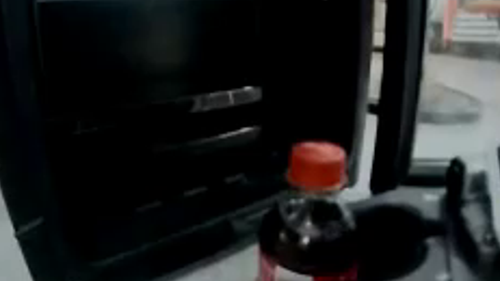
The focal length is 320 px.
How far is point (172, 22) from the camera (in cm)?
39.0
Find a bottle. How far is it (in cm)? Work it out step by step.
Position in the image: (310, 247)
Endpoints: (265, 217), (351, 217)
Size in the image = 351 − 265 = 86 px
Real size ≈ 4.7 cm
Distance from the camera = focal length × real size / size in the image = 320 × 4.7 / 86 = 17.5 cm
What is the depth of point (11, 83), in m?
0.163
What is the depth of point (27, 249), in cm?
18.9
